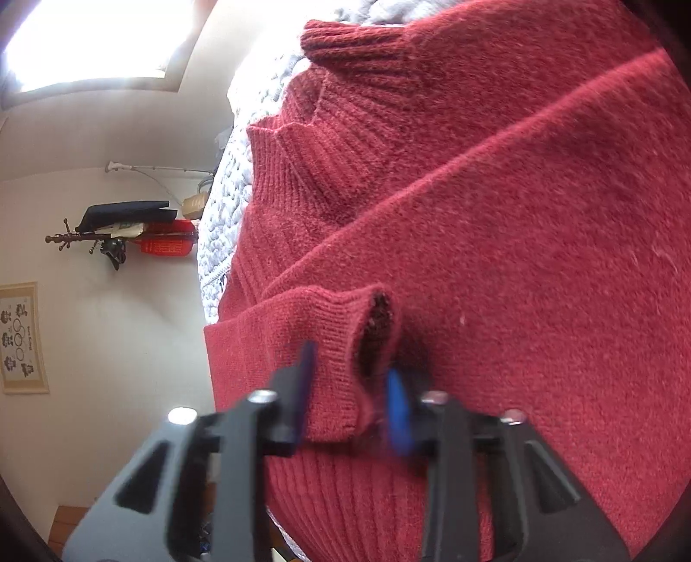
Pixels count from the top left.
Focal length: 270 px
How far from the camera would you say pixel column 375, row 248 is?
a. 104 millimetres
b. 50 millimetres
a.
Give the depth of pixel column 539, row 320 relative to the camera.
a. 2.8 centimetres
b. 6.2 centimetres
b.
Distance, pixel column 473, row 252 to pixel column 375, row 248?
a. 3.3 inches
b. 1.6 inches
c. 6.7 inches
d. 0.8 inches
b.
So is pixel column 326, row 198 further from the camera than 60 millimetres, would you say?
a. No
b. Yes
b.
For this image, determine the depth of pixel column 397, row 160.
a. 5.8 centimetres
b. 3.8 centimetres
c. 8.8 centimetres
c.
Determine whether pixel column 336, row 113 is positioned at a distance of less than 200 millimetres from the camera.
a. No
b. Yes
b.
